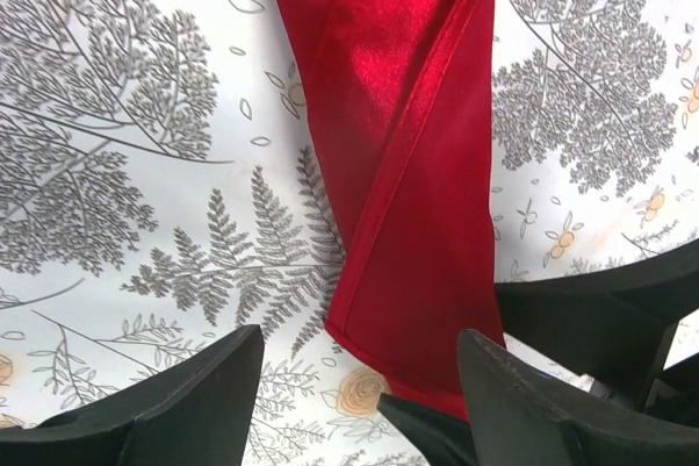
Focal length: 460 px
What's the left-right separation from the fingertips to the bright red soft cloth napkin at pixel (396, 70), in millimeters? right by 13
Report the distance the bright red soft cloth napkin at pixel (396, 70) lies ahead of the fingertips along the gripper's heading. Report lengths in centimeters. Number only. 7.7
